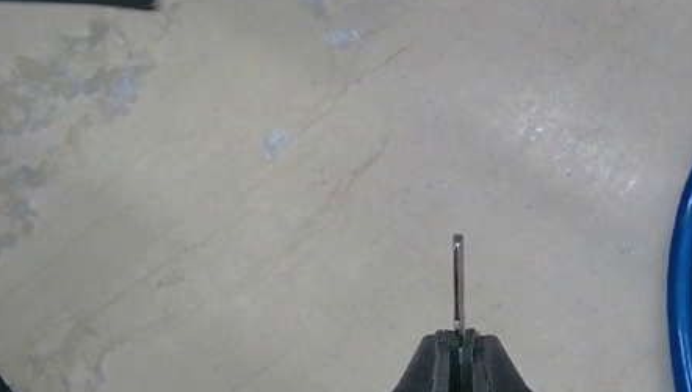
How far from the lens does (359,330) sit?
0.313 metres

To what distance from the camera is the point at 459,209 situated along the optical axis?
31.6 cm

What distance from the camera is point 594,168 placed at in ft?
0.976

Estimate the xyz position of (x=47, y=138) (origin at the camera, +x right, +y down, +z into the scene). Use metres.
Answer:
(-0.169, -0.033, 0.430)

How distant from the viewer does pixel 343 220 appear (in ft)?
1.105

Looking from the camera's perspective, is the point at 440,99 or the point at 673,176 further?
the point at 440,99

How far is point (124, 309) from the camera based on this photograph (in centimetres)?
36.5

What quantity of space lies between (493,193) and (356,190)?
0.069 m

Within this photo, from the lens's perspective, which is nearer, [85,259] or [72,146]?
[85,259]

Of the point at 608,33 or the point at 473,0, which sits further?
the point at 473,0

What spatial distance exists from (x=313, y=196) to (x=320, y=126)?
1.55 inches

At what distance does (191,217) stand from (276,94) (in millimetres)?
78

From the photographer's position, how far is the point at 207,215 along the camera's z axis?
36.8 cm

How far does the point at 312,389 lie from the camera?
311 mm

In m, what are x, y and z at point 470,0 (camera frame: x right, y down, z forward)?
(0.066, -0.103, 0.357)

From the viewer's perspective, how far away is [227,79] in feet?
1.304

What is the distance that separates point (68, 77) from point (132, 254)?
133 mm
